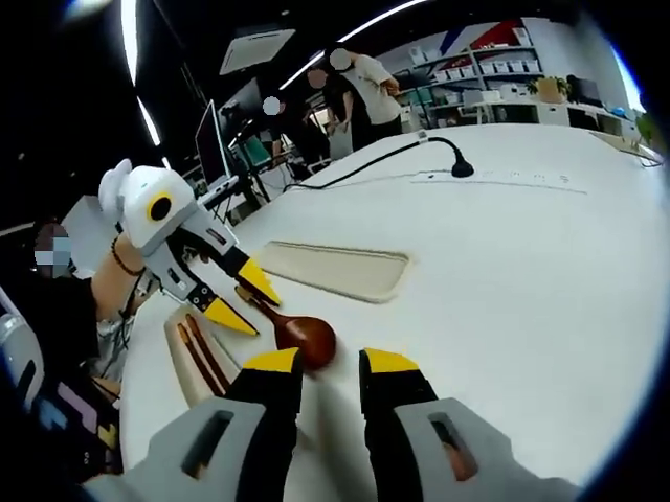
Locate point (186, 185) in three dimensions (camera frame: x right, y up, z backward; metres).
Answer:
(-0.132, 0.059, -0.163)

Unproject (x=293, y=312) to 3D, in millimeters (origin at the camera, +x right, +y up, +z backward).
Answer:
(-34, -55, -191)

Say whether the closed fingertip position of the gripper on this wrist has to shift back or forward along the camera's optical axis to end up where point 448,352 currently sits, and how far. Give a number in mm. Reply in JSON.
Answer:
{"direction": "back", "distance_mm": 24}

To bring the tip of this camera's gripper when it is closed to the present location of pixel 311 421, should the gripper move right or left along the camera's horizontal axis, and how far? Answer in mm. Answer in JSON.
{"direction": "left", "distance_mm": 23}

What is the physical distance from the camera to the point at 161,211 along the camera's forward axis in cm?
14.2

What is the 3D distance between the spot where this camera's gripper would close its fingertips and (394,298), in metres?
0.050

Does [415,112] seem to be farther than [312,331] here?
Yes

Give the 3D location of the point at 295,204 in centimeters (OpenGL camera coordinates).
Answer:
(-8.3, 10.8, -50.1)

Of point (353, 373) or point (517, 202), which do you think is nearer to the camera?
point (353, 373)

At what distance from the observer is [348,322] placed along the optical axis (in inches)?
6.18

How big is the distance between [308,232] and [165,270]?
0.683 ft

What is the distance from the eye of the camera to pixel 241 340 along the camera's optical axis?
0.602 ft

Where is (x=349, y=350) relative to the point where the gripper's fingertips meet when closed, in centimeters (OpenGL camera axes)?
(0.0, -1.1, -0.7)

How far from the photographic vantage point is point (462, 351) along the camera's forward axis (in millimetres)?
99

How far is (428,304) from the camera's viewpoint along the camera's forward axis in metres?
0.138

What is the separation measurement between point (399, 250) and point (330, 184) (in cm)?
33.1

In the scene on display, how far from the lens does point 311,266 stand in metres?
0.244

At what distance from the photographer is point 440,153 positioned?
419 millimetres

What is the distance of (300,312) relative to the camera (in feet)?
0.615

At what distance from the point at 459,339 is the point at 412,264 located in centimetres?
8.3

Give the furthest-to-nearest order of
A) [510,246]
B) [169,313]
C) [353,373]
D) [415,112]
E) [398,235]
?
[415,112] → [169,313] → [398,235] → [510,246] → [353,373]

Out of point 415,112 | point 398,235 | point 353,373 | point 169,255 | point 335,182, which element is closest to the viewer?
point 353,373

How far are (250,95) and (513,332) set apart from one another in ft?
6.617

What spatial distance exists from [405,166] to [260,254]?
33.3 centimetres

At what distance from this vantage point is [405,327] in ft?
0.434

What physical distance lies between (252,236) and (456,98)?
496.6cm

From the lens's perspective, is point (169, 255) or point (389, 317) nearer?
point (389, 317)
